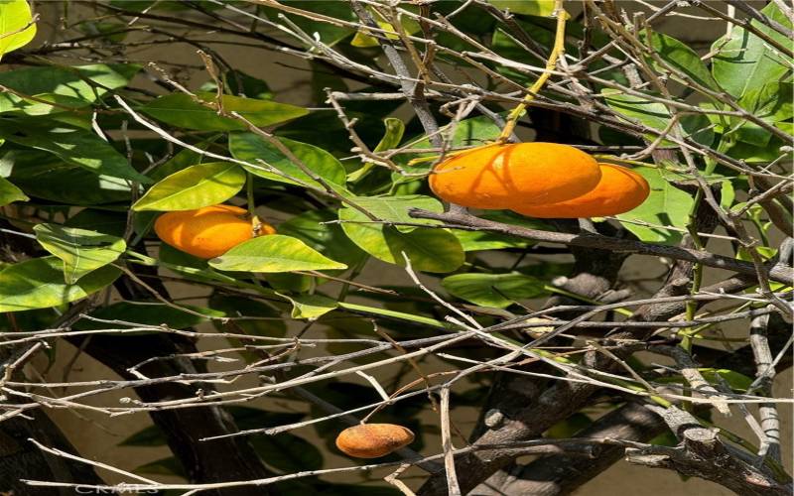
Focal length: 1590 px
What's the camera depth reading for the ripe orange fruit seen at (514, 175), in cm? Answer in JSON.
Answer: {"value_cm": 62.3}
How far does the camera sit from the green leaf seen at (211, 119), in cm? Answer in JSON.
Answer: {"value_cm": 84.8}
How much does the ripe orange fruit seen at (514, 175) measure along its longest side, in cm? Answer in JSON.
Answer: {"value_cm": 6.7}
